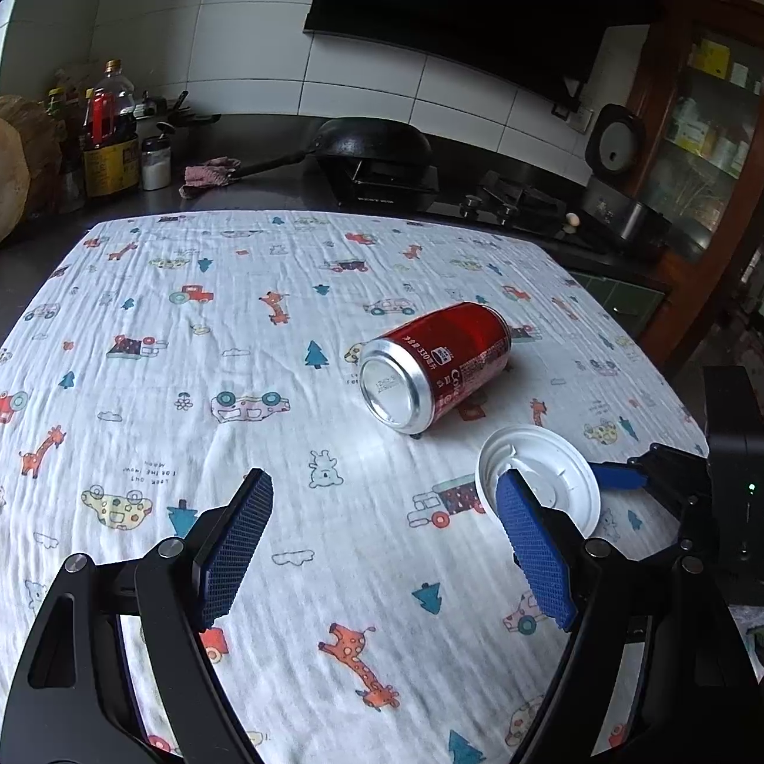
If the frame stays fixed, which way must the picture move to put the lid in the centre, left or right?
left
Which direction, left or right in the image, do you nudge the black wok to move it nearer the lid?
right
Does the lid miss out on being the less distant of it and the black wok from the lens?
no
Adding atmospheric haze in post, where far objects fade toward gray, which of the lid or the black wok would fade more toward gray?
the black wok
